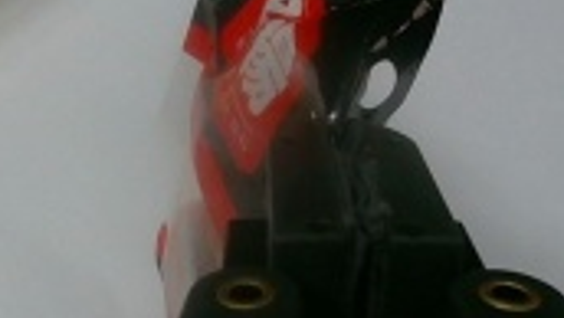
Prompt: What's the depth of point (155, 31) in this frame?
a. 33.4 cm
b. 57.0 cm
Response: a. 33.4 cm

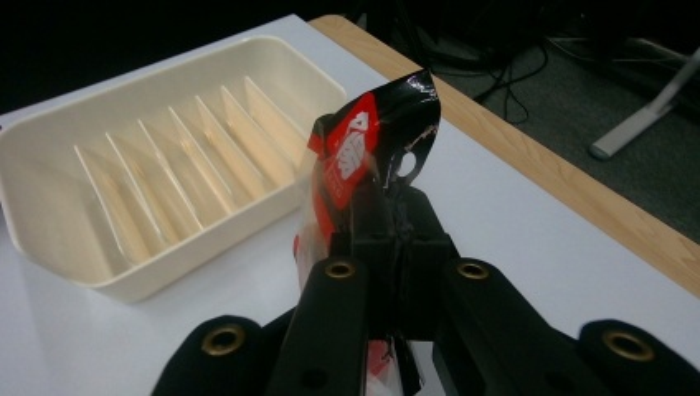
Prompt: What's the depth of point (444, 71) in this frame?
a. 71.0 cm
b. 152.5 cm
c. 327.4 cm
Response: b. 152.5 cm

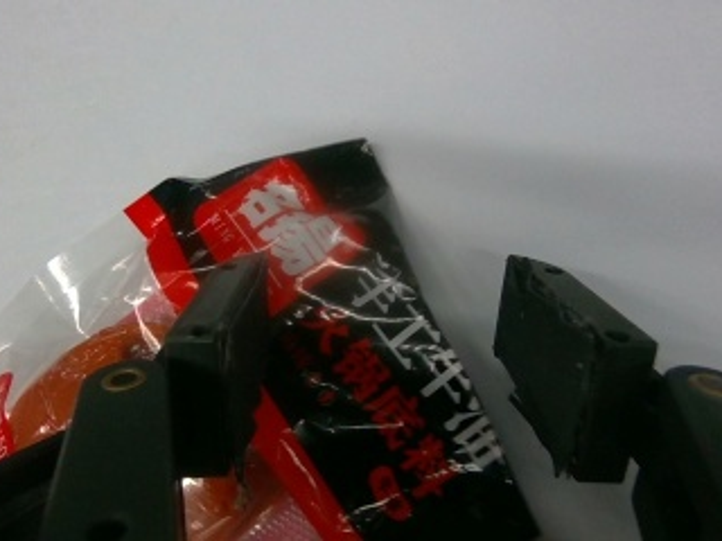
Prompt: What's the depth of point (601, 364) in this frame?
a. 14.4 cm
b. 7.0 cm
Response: b. 7.0 cm

